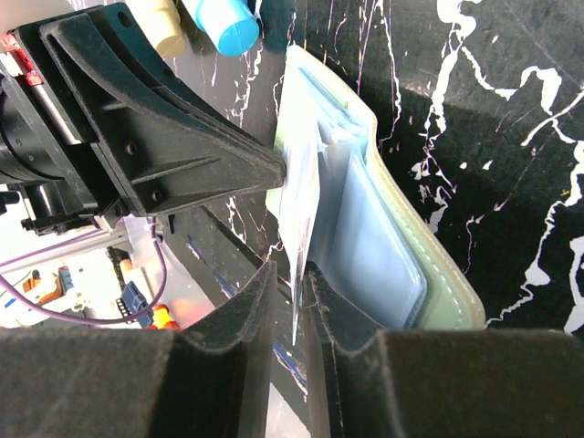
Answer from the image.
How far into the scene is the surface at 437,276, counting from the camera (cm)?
10.8 cm

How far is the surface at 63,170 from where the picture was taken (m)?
0.177 m

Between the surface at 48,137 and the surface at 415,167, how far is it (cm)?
16.5 cm

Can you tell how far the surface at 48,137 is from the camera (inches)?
6.5 in

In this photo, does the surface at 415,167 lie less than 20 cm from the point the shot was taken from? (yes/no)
yes

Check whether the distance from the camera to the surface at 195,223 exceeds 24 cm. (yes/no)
yes

